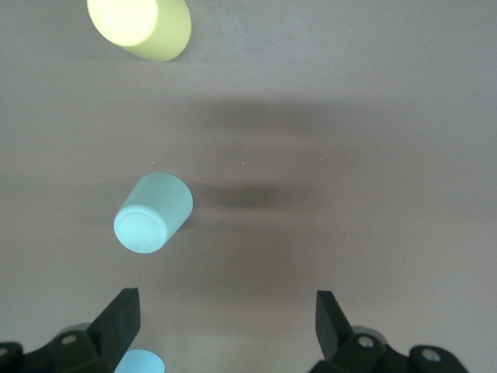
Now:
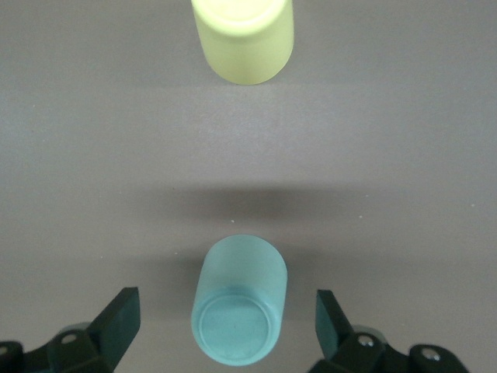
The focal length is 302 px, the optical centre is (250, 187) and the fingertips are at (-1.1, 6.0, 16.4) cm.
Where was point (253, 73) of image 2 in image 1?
[158, 56]
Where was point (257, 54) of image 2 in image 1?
[152, 49]
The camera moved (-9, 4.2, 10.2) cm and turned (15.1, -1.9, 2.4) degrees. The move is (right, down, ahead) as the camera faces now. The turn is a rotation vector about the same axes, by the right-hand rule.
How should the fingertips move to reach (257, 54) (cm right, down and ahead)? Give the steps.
Same point in image 1: (152, 49)
Lens distortion: small
Without the rotation = (152, 49) rotated by (-15.1, 1.9, -2.4) degrees = (166, 141)
Shift in x = 166 - 257 = -91 px
Pixels from centre = 166 - 250 = -84 px
Depth = (focal length × move right - pixels from centre × move ahead) / shift = (302 × (-9) - (-84) × 10.2) / (-91) = (-2718 - (-856.8)) / (-91) = -1861.2 / (-91) = 20.5 cm
Right of the camera = (x - centre x) × depth / focal length = (257 - 250) × 20.5 / 302 = 0.5 cm
Down from the camera = (y - centre y) × depth / focal length = (54 - 187) × 20.5 / 302 = -9.0 cm
Offset = (right, down, depth) - fingertips = (0.5, -9.0, 20.5) - (-1.1, 6.0, 16.4) = (1.6, -15.0, 4.1) cm
If I closed now, would that point be between the fingertips? no
